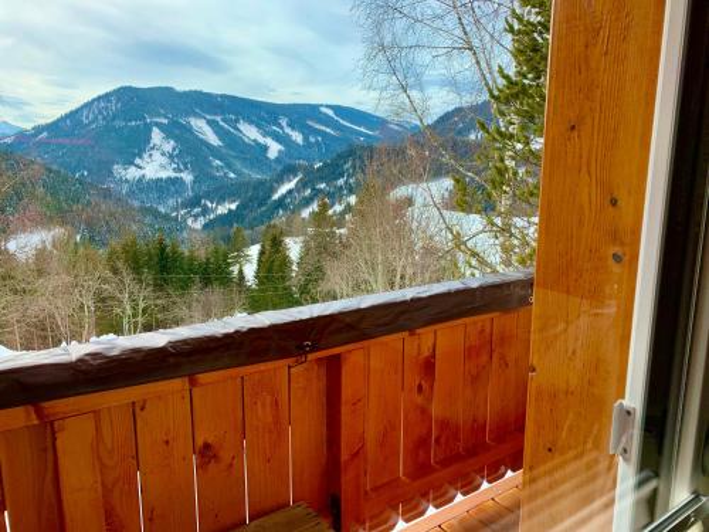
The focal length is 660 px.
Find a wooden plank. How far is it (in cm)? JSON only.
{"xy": [417, 417], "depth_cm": 292.7}
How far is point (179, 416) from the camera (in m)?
2.531
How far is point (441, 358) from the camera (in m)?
2.938
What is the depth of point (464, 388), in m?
3.016
